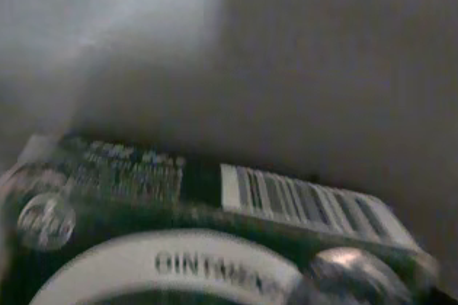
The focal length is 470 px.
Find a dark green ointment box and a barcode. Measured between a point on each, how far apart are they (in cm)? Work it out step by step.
Dark green ointment box: at (214, 283), depth ~ 6.4 cm
Barcode: at (279, 198), depth ~ 7.6 cm
Gap across the image ~ 1.5 cm
Depth gap = 7.6 - 6.4 = 1.2 cm
Total distance = sqrt(gap across the image**2 + depth gap**2) = sqrt(1.5**2 + 1.2**2) = 1.9 cm
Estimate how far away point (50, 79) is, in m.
0.084
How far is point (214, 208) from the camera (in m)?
0.067
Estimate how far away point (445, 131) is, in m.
0.088
